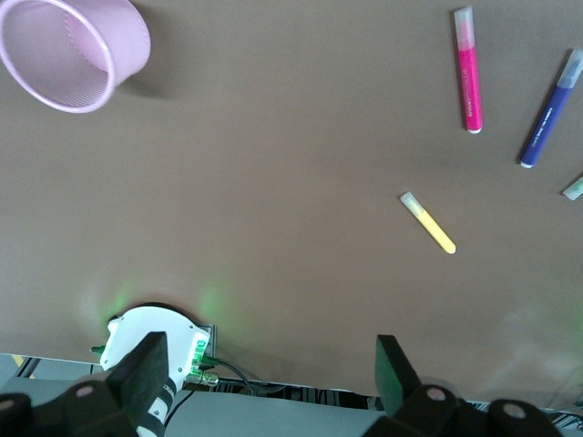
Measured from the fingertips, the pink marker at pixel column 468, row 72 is 13.9 inches away.
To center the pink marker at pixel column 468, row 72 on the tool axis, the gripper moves 7.5 inches right and 7.9 inches up.
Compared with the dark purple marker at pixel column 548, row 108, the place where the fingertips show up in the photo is lower.
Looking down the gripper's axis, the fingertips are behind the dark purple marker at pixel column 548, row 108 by 9.3 inches.
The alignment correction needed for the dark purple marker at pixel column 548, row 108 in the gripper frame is 11.4 inches right and 6.6 inches up.
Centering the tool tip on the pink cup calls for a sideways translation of 8.5 inches left.
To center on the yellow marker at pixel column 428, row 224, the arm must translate right.
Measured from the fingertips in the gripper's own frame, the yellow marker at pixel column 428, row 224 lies 7.7 inches right, 1.2 inches up and 13.0 inches forward.
